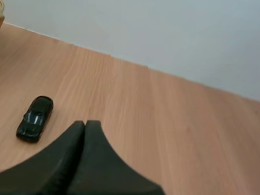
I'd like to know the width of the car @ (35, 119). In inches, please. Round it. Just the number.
1
